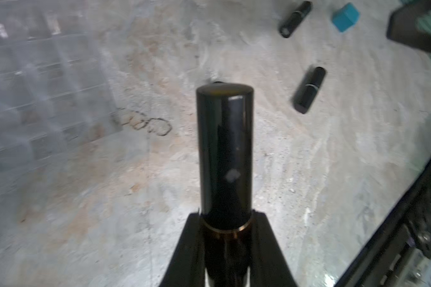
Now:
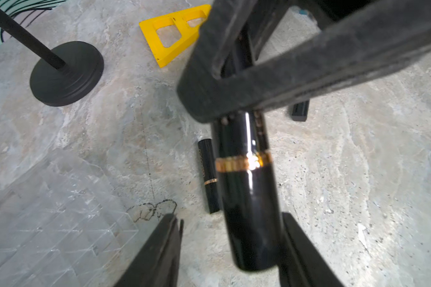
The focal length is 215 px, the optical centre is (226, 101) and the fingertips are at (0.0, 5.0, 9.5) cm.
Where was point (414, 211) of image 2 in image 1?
[341, 213]
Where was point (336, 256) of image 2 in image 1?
[285, 224]
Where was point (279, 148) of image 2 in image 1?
[276, 125]
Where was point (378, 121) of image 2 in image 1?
[346, 142]
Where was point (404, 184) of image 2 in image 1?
[343, 192]
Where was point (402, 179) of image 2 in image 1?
[343, 189]
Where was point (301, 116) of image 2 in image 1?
[304, 108]
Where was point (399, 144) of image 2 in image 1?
[351, 164]
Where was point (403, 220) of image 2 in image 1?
[333, 216]
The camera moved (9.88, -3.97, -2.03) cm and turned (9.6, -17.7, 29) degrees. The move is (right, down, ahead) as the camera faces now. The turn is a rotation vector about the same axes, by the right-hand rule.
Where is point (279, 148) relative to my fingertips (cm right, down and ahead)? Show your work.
Match in image 1: (276, 125)
Lens distortion: small
Without the rotation = (276, 125) rotated by (-9.6, 17.7, -29) degrees = (370, 116)
Shift in x = 370 - 279 = 91 px
Pixels from centre = 370 - 226 = 144 px
Depth = (focal length * move right - pixels from centre * move ahead) / shift = (215 * 9.88 - 144 * (-2.03)) / 91 = (2124.2 - (-292.32)) / 91 = 2416.52 / 91 = 26.6 cm
Right of the camera ≈ 6.6 cm
Down from the camera ≈ 5.4 cm
From the fingertips = (right, down, depth) - fingertips = (6.6, 5.4, 26.6) - (0.0, 5.0, 9.5) = (6.6, 0.4, 17.1) cm
Between the fingers? no
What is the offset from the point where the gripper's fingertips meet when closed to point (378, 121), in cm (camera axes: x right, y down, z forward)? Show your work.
Match in image 1: (346, 142)
Lens distortion: small
Without the rotation = (346, 142) rotated by (-9.6, 17.7, -29) degrees = (476, 92)
Shift in x = 476 - 378 = 98 px
Pixels from centre = 476 - 226 = 250 px
Depth = (focal length * move right - pixels from centre * move ahead) / shift = (215 * 9.88 - 250 * (-2.03)) / 98 = (2124.2 - (-507.5)) / 98 = 2631.7 / 98 = 26.9 cm
Right of the camera ≈ 19.1 cm
Down from the camera ≈ 2.3 cm
From the fingertips = (right, down, depth) - fingertips = (19.1, 2.3, 26.9) - (0.0, 5.0, 9.5) = (19.1, -2.7, 17.4) cm
Between the fingers? no
